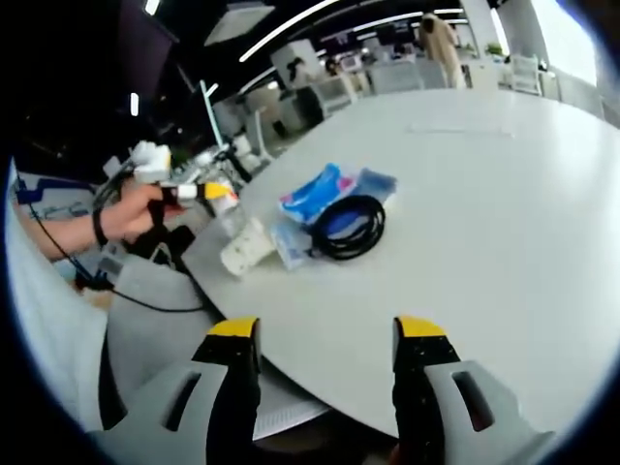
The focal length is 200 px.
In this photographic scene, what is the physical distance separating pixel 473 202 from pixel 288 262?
0.278 meters

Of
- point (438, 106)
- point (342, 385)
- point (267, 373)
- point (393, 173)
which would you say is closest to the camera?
point (342, 385)

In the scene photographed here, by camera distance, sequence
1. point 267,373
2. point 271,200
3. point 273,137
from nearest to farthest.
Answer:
point 267,373 < point 271,200 < point 273,137

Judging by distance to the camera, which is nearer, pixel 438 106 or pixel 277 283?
pixel 277 283

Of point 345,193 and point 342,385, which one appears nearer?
point 342,385

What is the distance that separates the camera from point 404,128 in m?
0.490

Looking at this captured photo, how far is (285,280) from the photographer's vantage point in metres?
0.281

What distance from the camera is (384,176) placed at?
0.309 m

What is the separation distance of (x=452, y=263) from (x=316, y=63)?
398.4cm

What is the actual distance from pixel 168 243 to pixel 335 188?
150.5cm

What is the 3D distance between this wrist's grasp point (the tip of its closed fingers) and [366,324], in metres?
0.086

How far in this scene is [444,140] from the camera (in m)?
0.370

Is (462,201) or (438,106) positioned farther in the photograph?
(438,106)

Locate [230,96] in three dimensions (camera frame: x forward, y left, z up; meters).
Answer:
(3.601, 2.001, 2.933)

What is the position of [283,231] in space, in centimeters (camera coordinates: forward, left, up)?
(33.6, 6.0, -0.5)

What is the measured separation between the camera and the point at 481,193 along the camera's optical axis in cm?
23.5

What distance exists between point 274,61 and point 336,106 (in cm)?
214.4

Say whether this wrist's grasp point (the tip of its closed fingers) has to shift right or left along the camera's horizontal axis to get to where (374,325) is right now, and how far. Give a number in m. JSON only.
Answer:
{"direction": "right", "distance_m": 0.044}

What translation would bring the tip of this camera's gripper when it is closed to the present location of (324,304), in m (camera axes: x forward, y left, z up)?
(0.102, 0.006, -0.034)

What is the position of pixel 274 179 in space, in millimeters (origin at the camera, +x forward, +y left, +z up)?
(564, 128, 136)

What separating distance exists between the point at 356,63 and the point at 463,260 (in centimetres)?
370.4

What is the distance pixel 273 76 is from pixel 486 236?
4635 millimetres

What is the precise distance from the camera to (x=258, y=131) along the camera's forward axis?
1414mm

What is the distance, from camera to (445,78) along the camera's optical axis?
72.2 cm

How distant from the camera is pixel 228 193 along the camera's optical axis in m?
0.333

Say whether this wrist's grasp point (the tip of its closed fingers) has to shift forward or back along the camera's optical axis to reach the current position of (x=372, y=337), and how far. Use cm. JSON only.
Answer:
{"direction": "forward", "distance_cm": 5.1}

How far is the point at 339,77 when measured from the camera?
2094 mm
